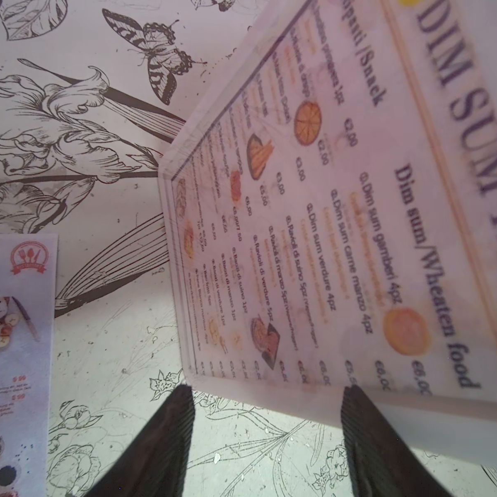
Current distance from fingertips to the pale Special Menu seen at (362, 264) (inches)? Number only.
2.1
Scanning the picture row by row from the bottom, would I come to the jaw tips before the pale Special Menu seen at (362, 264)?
yes
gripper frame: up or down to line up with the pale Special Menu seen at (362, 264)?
up
